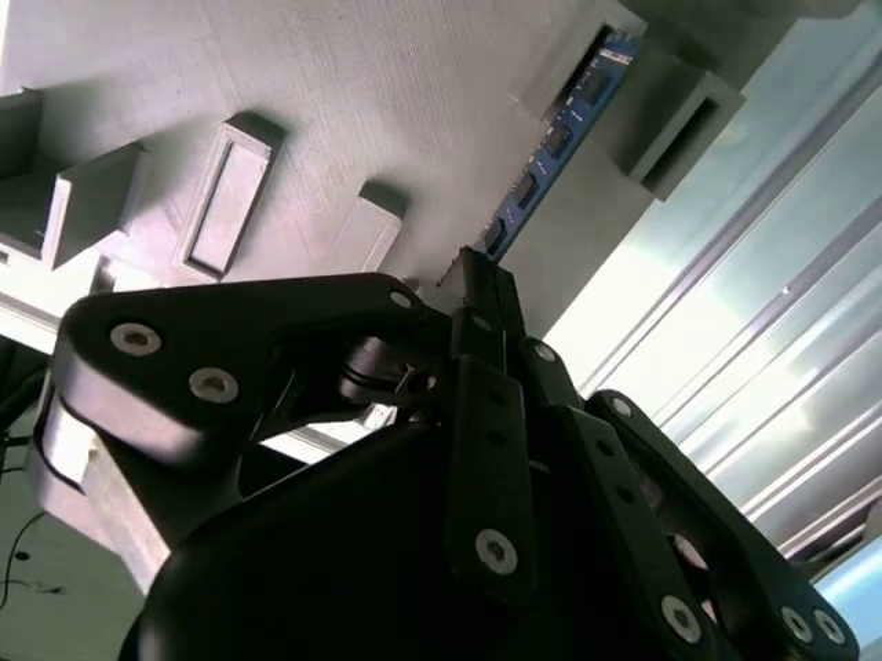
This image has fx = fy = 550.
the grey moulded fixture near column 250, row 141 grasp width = 1.8 cm
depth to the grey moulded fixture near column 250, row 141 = 17.0 cm
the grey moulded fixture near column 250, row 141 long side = 6.0 cm
